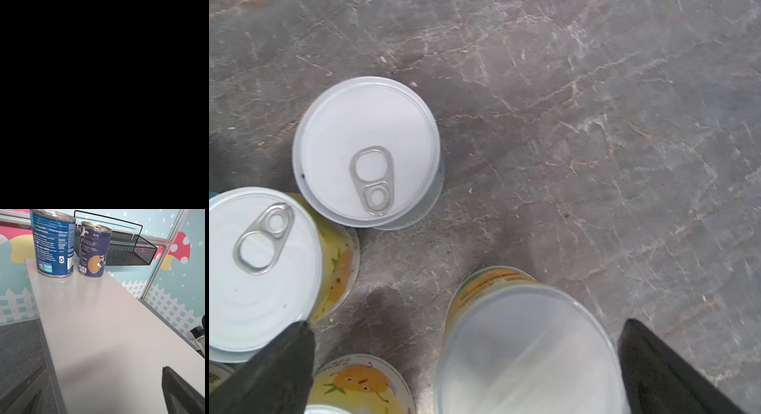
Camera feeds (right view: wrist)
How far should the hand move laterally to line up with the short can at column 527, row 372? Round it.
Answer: Right: 1 in
